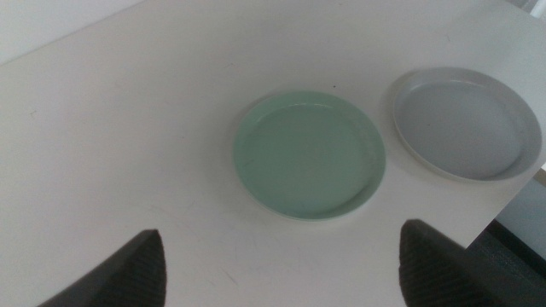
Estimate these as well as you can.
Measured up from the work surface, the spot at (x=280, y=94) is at 16 millimeters.
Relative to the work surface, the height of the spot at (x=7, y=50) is 20 millimeters.
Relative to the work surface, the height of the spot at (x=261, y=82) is 0 millimeters.
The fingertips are 277 millimeters off the work surface.
